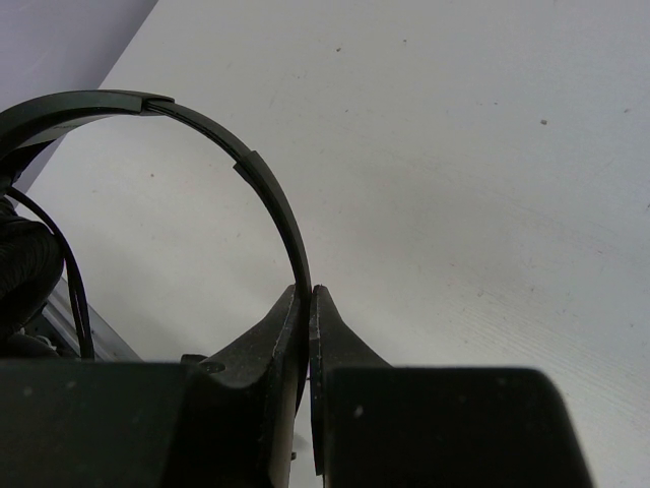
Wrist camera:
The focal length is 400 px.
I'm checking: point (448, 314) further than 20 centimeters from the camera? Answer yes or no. yes
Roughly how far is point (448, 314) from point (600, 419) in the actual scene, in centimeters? 14.9
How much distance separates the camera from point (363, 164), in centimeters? 48.1
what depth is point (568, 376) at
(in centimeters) 34.7
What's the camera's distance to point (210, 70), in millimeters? 628
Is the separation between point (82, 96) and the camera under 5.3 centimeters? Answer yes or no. no
